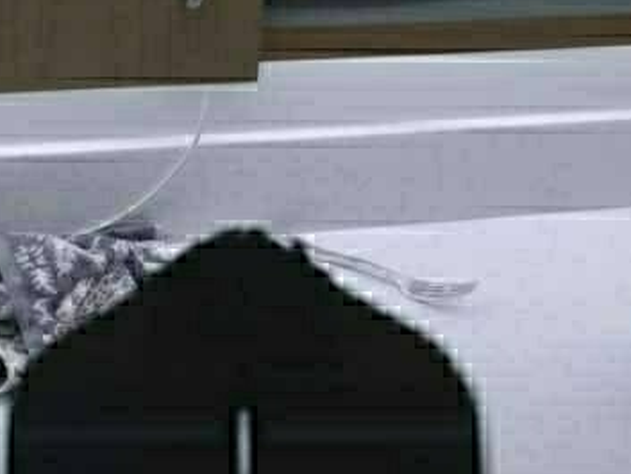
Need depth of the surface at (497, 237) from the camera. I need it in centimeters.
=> 102.6 centimeters.
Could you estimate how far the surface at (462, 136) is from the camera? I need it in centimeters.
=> 98.9 centimeters.
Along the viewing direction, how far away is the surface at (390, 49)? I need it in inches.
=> 23.0 inches.
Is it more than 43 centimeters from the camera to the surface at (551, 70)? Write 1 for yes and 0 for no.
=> 1
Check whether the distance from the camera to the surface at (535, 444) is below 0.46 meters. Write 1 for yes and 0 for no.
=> 0
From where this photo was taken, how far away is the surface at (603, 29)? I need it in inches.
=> 23.4 inches.
